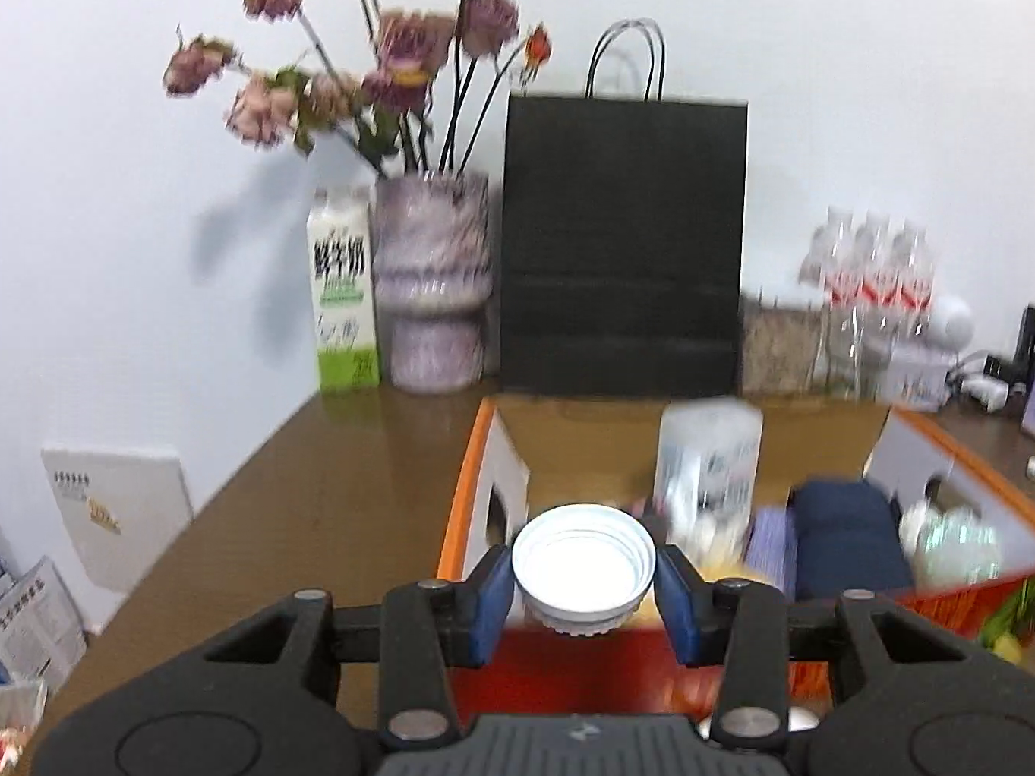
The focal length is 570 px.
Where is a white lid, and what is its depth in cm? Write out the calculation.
Location: (584, 569)
Edges: (584, 503), (584, 635)
Size in pixels = 635 - 503 = 132 px
Actual size ~ 3.5 cm
Distance = focal length * actual size / size in pixels = 570 * 3.5 / 132 = 15.1 cm
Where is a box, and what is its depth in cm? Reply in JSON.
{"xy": [971, 595], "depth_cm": 21.2}
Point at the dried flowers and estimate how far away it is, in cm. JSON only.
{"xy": [411, 48], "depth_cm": 40.3}
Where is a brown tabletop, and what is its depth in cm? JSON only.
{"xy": [348, 474], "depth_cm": 44.9}
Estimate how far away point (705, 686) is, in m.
0.217
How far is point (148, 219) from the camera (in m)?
0.630
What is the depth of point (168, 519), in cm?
81.8
